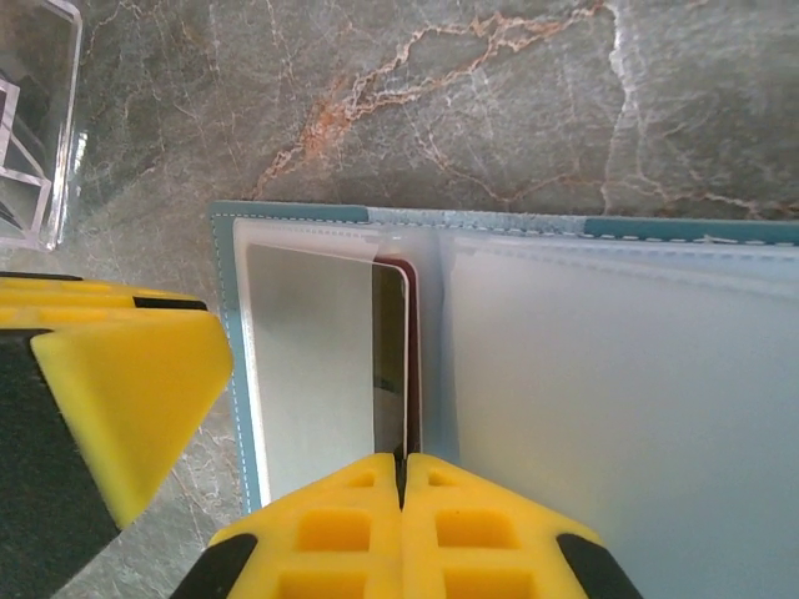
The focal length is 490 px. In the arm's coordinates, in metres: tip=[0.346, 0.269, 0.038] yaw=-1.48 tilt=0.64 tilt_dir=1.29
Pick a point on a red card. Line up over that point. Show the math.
Red card: pixel (408, 376)
Where the gripper would land: (441, 448)
Error right in the image ~ -0.005 m
Error up in the image ~ 0.016 m
Image right, in the arm's axes = (cos(yaw), sin(yaw)) = (cos(-1.48), sin(-1.48)) = (0.091, -0.996)
Image up, in the arm's axes = (-sin(yaw), cos(yaw)) = (0.996, 0.091)
Move = error right * image right + error up * image up = -0.005 * (0.091, -0.996) + 0.016 * (0.996, 0.091) = (0.015, 0.006) m
Goal = tip + move = (0.346, 0.269) + (0.015, 0.006) = (0.361, 0.275) m
Length of the move = sqrt(0.015**2 + 0.006**2) = 0.016 m
Lined up to begin with (within 0.02 m)? 0.016 < 0.02, so yes
